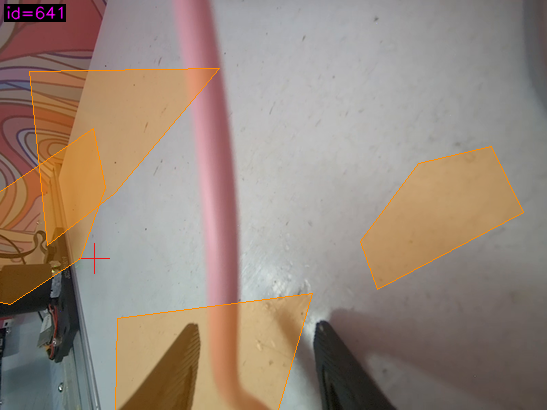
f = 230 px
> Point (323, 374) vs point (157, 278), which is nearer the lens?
point (323, 374)
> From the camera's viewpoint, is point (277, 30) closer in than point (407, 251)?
No
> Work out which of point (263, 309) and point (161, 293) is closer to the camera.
point (263, 309)
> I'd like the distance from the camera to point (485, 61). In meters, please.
0.080
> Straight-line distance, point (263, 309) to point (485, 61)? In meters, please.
0.125
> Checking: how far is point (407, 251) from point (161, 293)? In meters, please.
0.169
